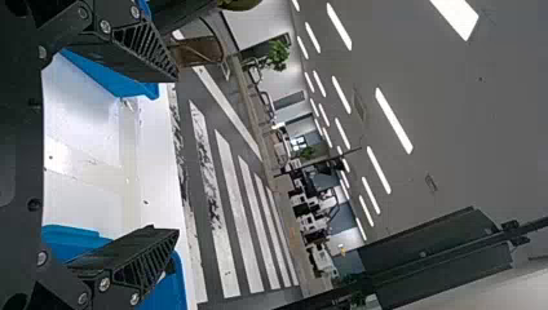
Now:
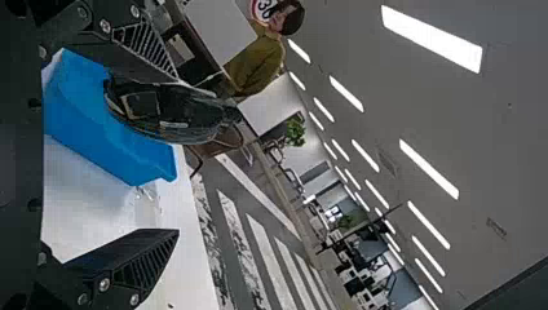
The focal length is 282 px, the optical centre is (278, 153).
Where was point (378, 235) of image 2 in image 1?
[333, 171]
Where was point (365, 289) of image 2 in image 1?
[309, 214]
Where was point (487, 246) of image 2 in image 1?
[420, 196]
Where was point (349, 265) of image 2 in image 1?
[301, 191]
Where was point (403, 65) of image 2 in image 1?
[402, 11]
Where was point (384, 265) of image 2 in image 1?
[332, 197]
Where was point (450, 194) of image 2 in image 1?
[405, 148]
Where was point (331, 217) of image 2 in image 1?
[295, 146]
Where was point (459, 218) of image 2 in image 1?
[405, 170]
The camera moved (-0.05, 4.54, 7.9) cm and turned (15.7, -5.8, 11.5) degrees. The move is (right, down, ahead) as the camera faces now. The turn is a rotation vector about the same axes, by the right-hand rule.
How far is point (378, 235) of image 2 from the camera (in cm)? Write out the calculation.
Same point in image 1: (333, 171)
Lens distortion: small
Corrected for the turn = (333, 171) rotated by (-15.7, 5.8, -11.5) degrees = (378, 237)
Disparity in y = 237 − 235 = 2 px, too small to triangulate
Depth by eye ≈ 679.8 cm
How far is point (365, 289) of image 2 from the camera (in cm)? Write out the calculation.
Same point in image 1: (309, 214)
Lens distortion: small
Corrected for the turn = (309, 214) rotated by (-15.7, 5.8, -11.5) degrees = (365, 292)
Disparity in y = 292 − 289 = 3 px, too small to triangulate
Depth by eye ≈ 720.8 cm
